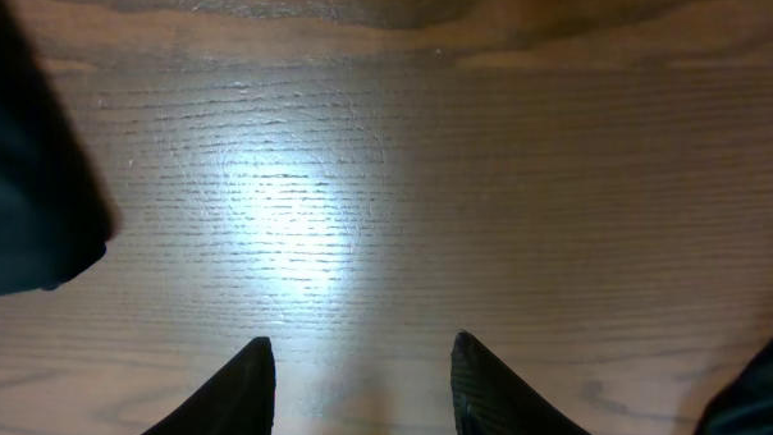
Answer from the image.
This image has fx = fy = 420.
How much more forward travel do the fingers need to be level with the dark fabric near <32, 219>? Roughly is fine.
8 cm

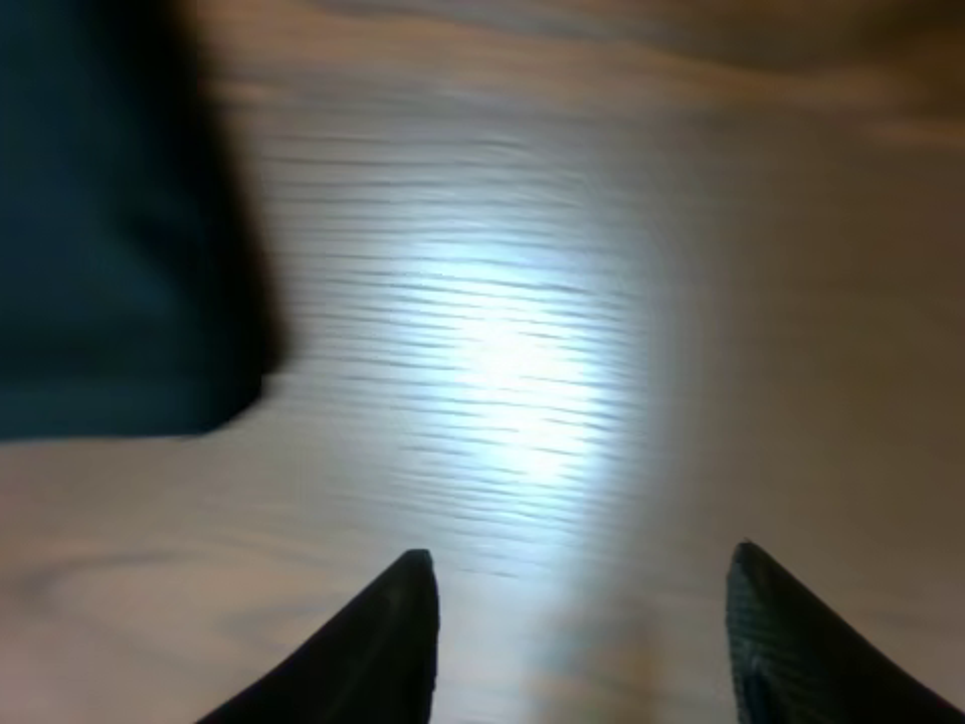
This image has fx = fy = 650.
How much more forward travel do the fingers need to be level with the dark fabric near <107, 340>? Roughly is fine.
11 cm

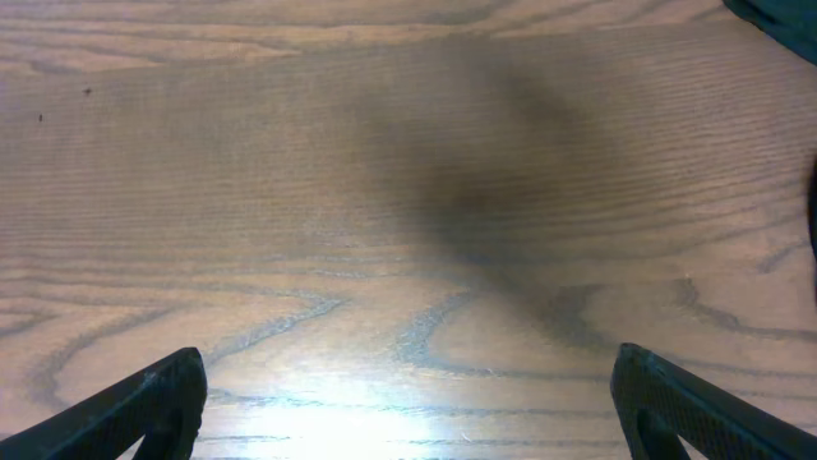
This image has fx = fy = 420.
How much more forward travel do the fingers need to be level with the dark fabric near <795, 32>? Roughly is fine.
24 cm

